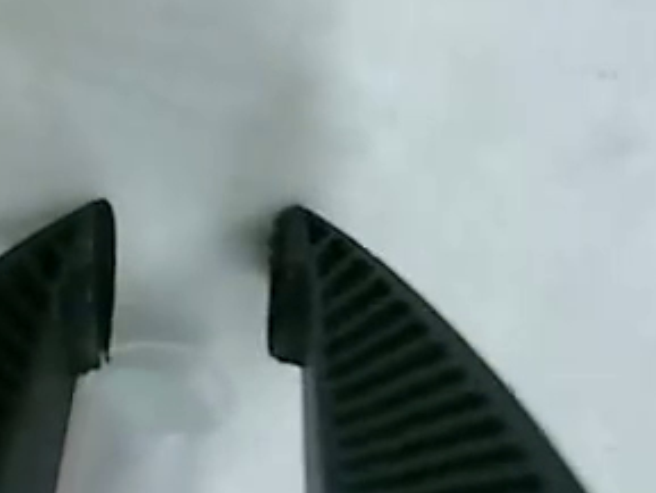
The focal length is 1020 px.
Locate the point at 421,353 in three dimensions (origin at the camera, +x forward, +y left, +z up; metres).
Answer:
(0.111, -0.010, -0.011)

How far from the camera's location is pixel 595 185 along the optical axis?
156 mm

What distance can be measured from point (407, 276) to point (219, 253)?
2.9cm

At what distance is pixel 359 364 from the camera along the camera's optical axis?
11.0cm

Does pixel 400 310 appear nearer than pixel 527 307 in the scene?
Yes

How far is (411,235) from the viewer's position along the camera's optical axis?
155mm

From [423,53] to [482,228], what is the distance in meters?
0.03

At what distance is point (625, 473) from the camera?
0.597 feet

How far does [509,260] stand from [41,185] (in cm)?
7.1

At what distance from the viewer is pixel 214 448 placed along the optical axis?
16.6 centimetres

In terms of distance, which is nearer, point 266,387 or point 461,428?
point 461,428

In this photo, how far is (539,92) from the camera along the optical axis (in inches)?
5.80

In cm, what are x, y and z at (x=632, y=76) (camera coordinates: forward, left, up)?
(14.8, -4.2, 2.4)

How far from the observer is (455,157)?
0.15 metres

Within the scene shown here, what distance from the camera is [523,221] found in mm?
157
